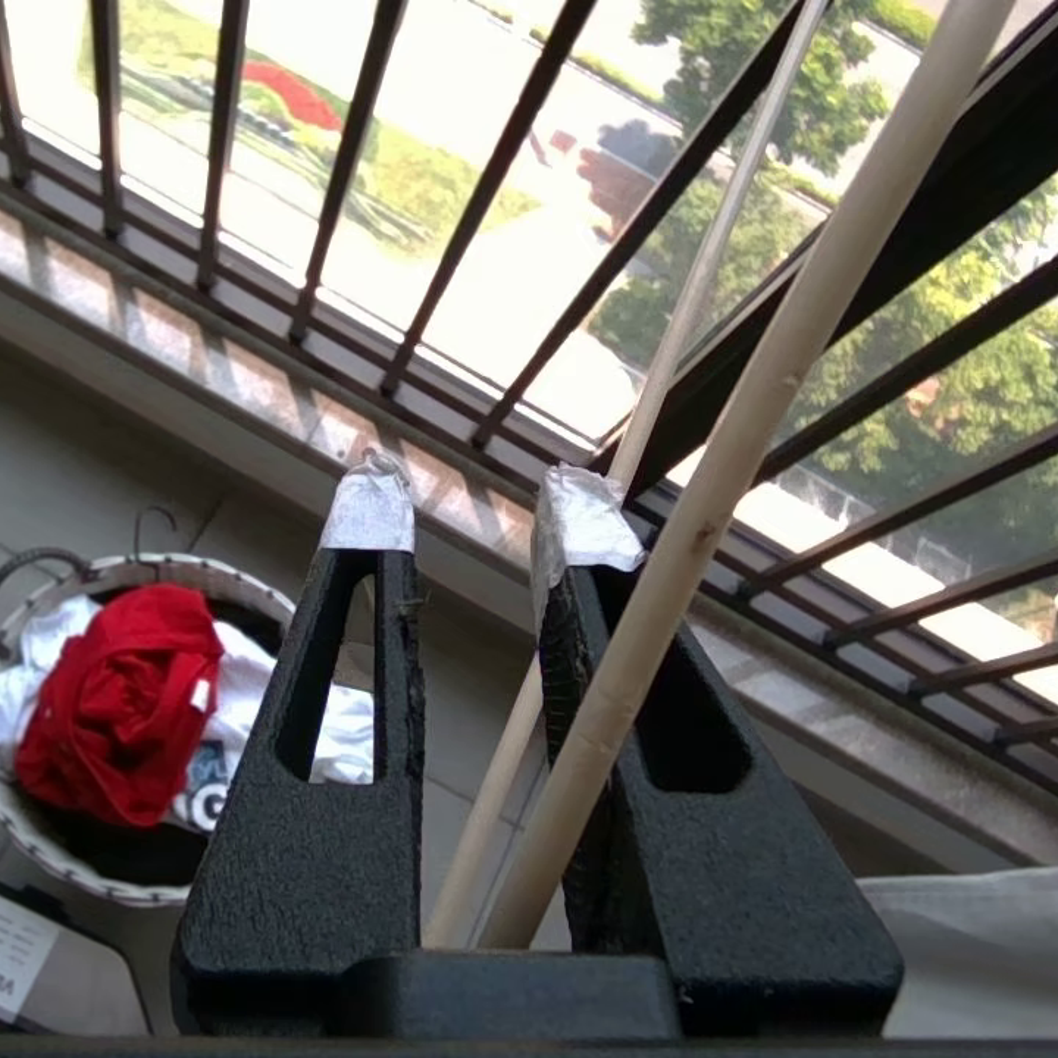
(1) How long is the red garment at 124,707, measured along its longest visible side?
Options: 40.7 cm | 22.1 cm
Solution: 22.1 cm
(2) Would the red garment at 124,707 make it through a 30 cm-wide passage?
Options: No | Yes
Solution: Yes
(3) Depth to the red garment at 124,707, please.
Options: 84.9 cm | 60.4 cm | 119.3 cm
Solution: 84.9 cm
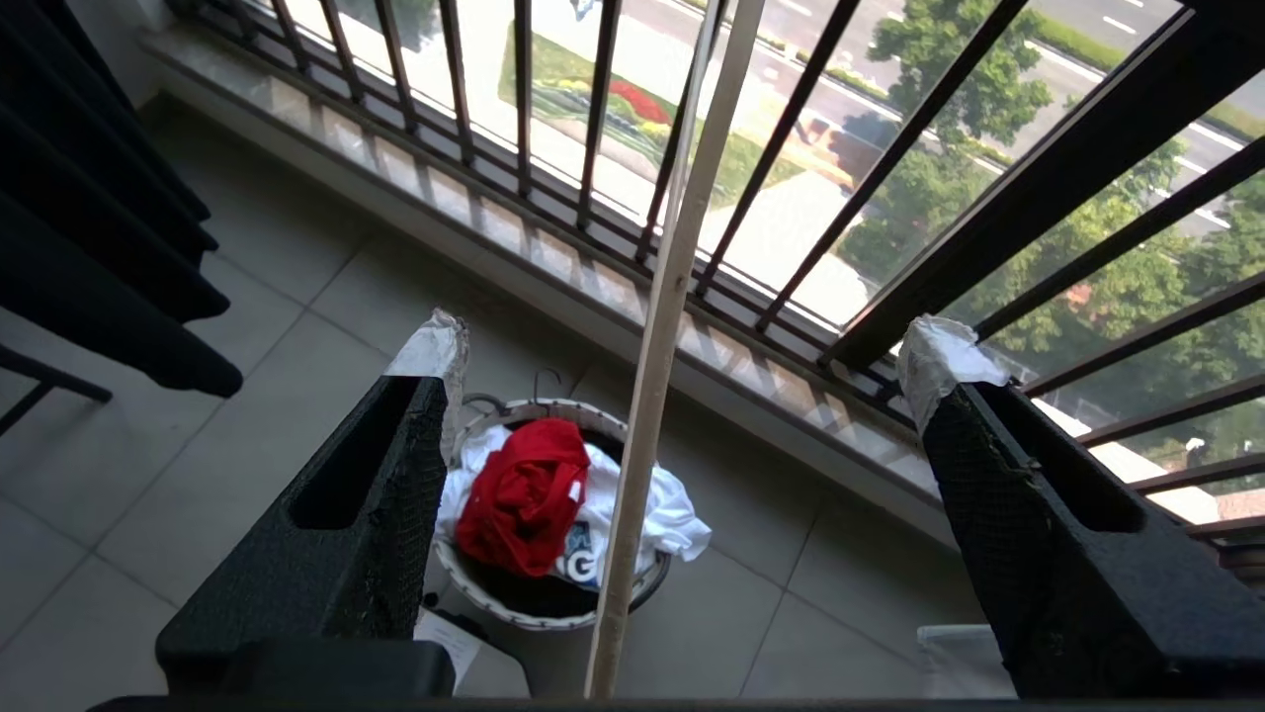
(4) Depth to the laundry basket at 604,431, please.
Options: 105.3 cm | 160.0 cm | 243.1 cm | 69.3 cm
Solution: 105.3 cm
